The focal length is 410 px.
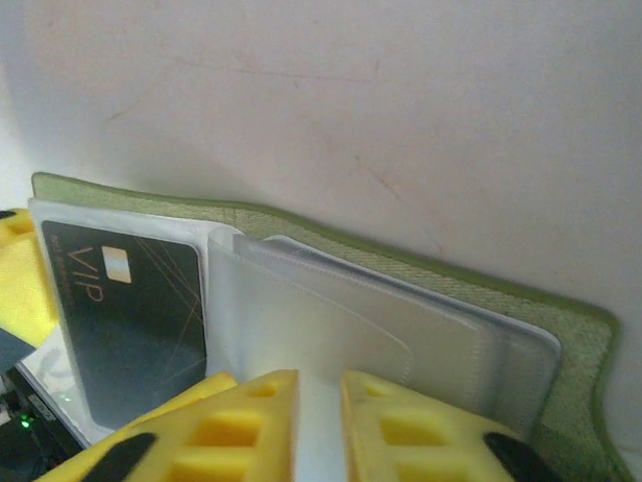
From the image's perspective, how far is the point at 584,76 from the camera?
0.059 metres

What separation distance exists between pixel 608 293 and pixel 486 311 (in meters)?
0.020

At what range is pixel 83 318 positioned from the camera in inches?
5.27

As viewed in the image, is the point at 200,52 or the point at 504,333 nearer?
the point at 504,333

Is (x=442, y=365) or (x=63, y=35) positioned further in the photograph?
(x=63, y=35)

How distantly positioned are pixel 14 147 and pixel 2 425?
0.279 meters

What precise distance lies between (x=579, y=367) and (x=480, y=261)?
0.079ft

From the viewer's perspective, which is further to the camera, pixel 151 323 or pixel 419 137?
pixel 151 323

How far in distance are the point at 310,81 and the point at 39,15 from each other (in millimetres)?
137

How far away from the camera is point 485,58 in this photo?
66mm

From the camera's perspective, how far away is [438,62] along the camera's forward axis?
0.231ft

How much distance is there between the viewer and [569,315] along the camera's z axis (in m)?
0.068

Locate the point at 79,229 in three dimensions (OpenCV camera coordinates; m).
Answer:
(-0.072, -0.004, 0.120)

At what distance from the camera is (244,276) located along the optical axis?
0.353 feet

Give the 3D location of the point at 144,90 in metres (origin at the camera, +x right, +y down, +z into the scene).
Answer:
(-0.055, -0.047, 0.127)

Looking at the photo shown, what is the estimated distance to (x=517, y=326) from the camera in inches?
2.93

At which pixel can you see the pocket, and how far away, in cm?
(380,336), 9.0 cm

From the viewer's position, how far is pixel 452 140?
0.073 m
